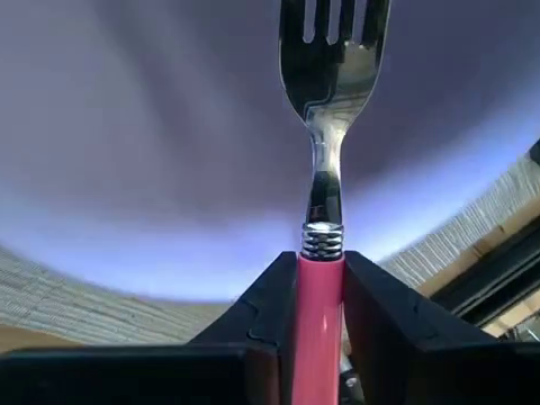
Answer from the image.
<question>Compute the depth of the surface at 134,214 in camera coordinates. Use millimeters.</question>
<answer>Around 169 millimeters.</answer>
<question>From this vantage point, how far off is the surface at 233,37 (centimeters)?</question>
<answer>Around 13.5 centimeters.</answer>
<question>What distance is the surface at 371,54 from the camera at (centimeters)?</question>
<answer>It's roughly 9.5 centimeters from the lens.</answer>
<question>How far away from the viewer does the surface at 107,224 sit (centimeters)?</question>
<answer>16.8 centimeters from the camera.</answer>
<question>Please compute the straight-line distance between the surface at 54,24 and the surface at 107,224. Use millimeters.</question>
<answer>84 millimeters or so.</answer>
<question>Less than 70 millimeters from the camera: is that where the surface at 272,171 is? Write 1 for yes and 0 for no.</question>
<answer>0</answer>
